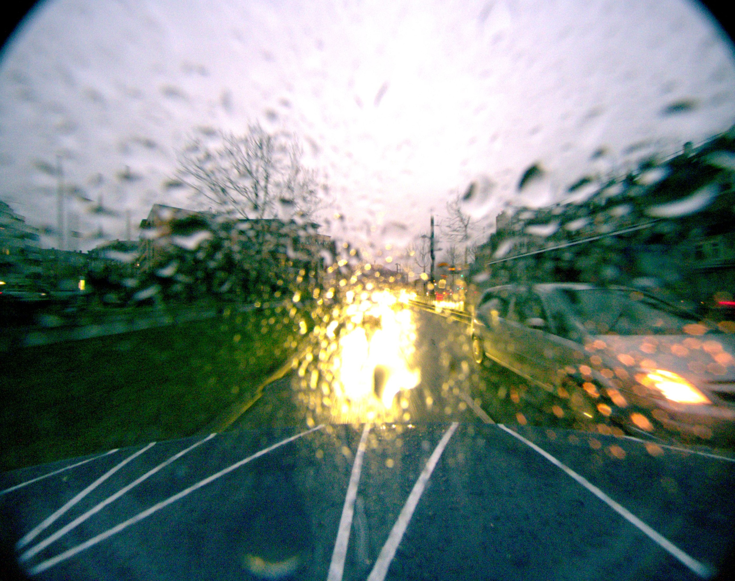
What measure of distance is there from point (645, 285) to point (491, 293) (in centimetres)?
585

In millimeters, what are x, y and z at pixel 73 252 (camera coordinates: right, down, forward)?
(-10202, -1394, 8896)

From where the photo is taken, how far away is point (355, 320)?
39.2ft

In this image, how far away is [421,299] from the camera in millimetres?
26081

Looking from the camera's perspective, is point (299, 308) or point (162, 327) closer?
point (162, 327)

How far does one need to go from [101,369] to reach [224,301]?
926 inches

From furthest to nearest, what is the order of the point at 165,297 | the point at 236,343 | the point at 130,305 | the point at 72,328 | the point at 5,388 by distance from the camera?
1. the point at 165,297
2. the point at 130,305
3. the point at 72,328
4. the point at 236,343
5. the point at 5,388

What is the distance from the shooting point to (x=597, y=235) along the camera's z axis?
42.8 m

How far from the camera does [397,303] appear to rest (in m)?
24.5

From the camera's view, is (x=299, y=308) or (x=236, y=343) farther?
(x=299, y=308)

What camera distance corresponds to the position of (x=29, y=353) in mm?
5610

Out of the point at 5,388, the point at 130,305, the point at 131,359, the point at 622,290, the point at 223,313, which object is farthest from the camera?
the point at 130,305

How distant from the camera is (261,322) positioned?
40.1 feet

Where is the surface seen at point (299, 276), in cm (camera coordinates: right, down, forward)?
(-1603, -397, 5915)

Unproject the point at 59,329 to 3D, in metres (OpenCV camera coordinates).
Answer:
(-10.99, 1.28, 9.17)

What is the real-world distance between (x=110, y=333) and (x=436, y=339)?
10850mm

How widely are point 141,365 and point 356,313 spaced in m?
7.96

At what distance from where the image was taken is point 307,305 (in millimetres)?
24509

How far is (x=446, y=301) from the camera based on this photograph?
57.6 feet

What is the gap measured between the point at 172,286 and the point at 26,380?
2227 centimetres

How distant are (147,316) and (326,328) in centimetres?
1019

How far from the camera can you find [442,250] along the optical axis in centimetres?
2218

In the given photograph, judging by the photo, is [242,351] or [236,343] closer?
[242,351]
